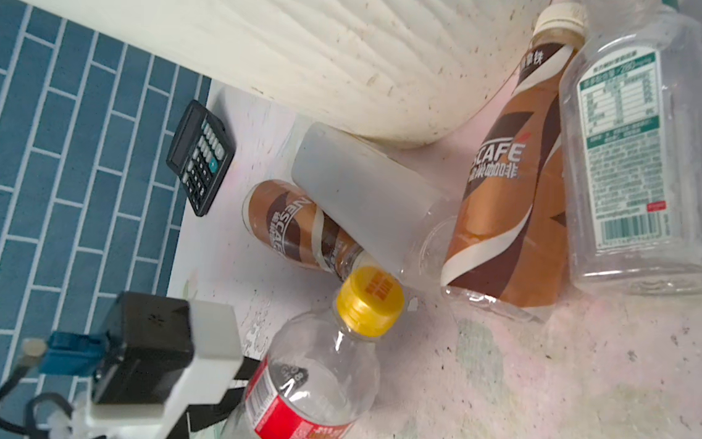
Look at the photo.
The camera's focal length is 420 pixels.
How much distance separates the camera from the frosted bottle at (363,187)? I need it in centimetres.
28.0 centimetres.
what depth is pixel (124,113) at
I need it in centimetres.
77.8 centimetres.
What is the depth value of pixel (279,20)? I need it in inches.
8.2 inches.
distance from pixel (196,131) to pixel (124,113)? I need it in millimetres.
159 millimetres.
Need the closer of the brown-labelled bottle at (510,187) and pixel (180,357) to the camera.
Pixel (180,357).
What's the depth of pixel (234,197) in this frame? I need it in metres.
0.609 metres.
